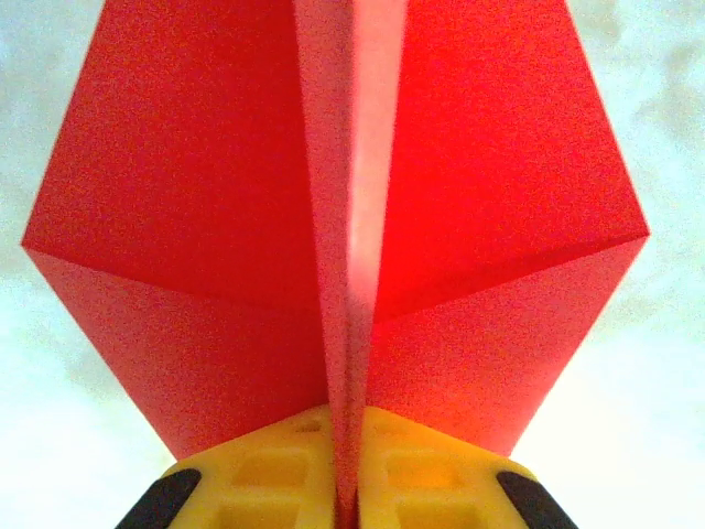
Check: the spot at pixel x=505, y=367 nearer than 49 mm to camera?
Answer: nope
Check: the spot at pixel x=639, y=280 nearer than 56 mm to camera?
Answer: nope
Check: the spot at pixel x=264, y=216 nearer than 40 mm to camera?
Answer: nope
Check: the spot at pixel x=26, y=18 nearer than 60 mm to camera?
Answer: nope
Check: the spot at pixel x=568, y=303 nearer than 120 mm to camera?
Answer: yep
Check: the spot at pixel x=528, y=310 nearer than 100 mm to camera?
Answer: yep
